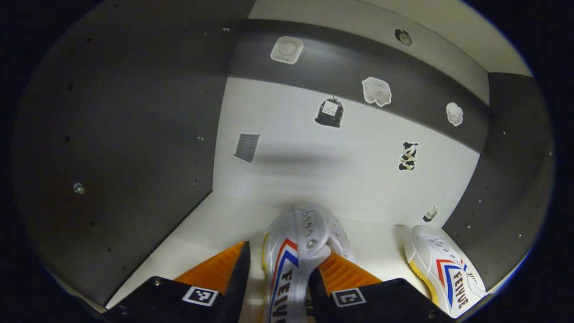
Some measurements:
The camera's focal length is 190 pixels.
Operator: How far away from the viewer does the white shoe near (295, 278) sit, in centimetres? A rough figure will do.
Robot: It's 9 cm away.
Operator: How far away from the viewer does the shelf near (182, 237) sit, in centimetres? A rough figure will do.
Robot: It's 18 cm away.
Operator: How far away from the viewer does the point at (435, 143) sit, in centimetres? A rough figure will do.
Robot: It's 24 cm away.
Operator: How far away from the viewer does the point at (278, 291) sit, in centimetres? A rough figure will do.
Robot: It's 9 cm away.
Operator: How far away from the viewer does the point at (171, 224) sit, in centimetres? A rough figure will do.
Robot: It's 18 cm away.
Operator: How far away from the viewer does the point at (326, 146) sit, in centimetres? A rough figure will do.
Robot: It's 26 cm away.
